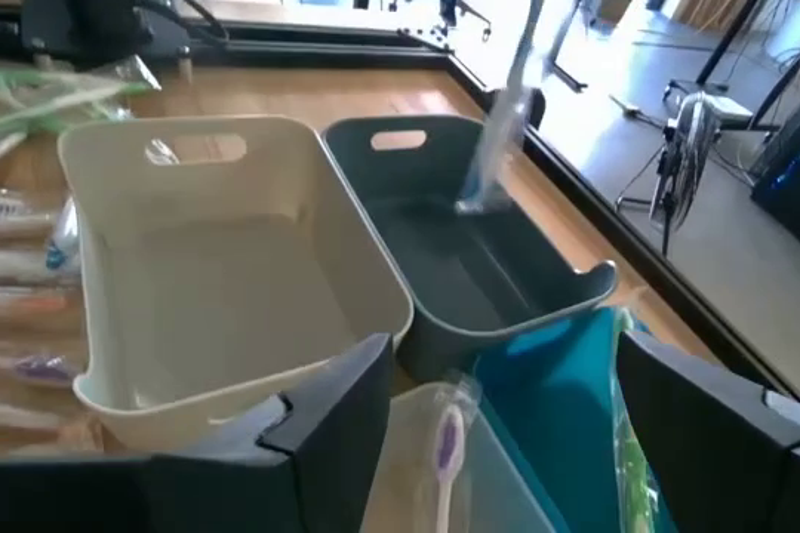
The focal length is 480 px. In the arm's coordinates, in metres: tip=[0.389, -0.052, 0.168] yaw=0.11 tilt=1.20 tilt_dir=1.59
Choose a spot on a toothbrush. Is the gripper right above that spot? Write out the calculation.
Toothbrush: at (451, 430)
Spot straight below the gripper: below the image
Error right in the image ≈ 0.005 m
Error up in the image ≈ 0.039 m
Image right, in the arm's axes = (cos(yaw), sin(yaw)) = (cos(0.11), sin(0.11)) = (0.994, 0.110)
Image up, in the arm's axes = (-sin(yaw), cos(yaw)) = (-0.110, 0.994)
Move = error right × image right + error up × image up = 0.005 × (0.994, 0.110) + 0.039 × (-0.110, 0.994) = (0.001, 0.039) m
New position = tip + move = (0.389, -0.052) + (0.001, 0.039) = (0.390, -0.013) m
Distance to move = √(0.001² + 0.039²) = 0.039 m
Lined up (within 0.02 m)? 0.039 ≥ 0.02, so no
